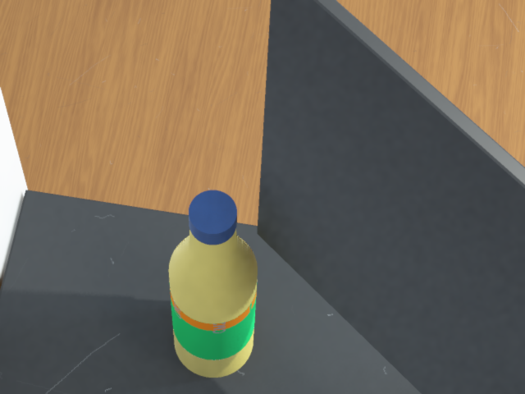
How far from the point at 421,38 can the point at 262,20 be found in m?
0.212

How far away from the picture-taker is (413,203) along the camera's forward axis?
77.0 centimetres

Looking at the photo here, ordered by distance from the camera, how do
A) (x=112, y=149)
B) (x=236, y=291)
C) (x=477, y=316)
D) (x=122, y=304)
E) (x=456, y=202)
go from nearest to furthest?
1. (x=456, y=202)
2. (x=477, y=316)
3. (x=236, y=291)
4. (x=122, y=304)
5. (x=112, y=149)

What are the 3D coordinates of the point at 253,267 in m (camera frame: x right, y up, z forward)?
(-0.006, -0.047, 0.986)

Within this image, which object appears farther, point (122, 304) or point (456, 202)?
point (122, 304)

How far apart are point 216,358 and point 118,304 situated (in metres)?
0.105

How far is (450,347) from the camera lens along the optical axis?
2.833 feet

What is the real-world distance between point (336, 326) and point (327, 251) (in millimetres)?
219

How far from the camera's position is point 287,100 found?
81.0 cm

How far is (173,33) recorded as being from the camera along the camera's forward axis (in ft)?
6.379

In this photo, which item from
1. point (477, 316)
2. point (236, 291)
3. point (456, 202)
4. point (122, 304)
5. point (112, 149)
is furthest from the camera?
point (112, 149)

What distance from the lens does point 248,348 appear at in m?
1.094

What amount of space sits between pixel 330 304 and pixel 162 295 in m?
0.197

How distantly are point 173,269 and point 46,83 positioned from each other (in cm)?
96.8

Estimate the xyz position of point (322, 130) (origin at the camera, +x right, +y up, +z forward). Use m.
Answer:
(0.033, 0.036, 0.799)

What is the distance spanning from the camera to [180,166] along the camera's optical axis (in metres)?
1.861

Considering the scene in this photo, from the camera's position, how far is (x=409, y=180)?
0.755 meters

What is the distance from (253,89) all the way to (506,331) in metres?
1.154

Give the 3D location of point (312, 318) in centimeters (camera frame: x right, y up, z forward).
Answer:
(3.8, -9.3, 112.9)

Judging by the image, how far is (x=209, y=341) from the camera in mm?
1034

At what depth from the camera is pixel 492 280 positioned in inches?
29.79

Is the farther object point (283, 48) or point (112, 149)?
point (112, 149)

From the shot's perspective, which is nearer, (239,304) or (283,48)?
(283,48)
